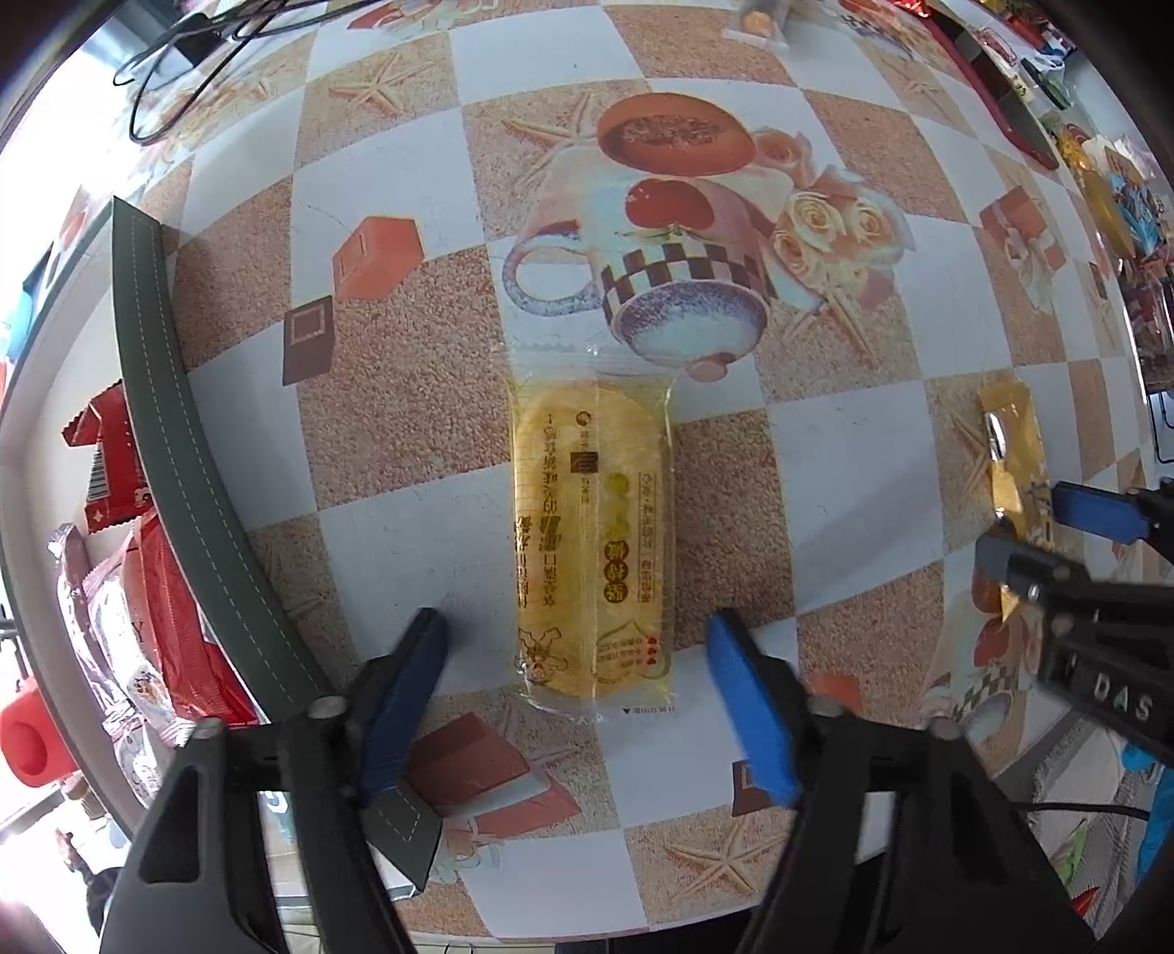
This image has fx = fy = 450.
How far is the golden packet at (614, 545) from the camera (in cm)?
11.0
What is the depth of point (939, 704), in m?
0.125
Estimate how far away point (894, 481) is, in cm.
11.8
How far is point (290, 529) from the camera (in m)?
0.120
